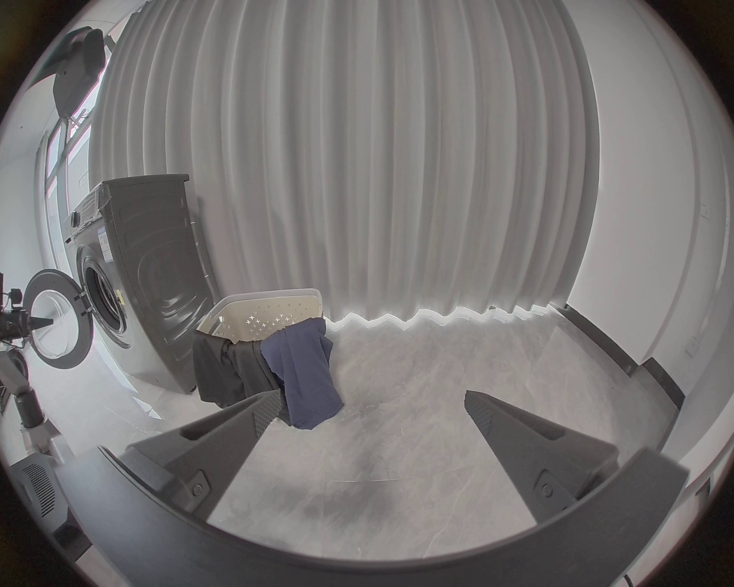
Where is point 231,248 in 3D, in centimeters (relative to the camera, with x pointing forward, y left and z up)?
(90.7, 72.0, 23.3)

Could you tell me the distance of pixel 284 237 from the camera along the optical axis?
0.853 m

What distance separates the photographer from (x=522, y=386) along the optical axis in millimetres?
663

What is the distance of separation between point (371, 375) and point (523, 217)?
1085 millimetres

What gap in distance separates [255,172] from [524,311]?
5.829 feet

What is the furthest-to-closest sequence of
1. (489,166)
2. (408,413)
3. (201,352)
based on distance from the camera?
(489,166), (408,413), (201,352)

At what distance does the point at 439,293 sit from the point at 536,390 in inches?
26.64

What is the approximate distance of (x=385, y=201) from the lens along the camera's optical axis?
0.806 meters

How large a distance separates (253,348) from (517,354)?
3.687 ft

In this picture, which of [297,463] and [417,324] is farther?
[417,324]

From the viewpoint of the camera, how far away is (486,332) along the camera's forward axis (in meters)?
1.005

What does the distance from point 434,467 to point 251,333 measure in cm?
79.4

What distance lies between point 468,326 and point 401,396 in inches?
24.03

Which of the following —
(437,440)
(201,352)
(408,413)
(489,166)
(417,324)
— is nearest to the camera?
(201,352)

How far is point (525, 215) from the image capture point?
2.714ft

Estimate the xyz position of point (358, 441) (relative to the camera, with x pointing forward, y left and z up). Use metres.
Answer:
(0.533, 0.030, -0.464)

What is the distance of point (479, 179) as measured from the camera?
74.9cm

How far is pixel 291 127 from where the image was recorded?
24.79 inches

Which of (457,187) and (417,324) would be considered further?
(417,324)

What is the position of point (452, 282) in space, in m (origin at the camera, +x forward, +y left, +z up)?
(0.997, -0.442, 0.055)

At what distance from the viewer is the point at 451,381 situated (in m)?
0.734

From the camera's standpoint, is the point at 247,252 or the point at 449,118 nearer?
the point at 449,118

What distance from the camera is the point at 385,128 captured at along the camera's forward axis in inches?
25.60
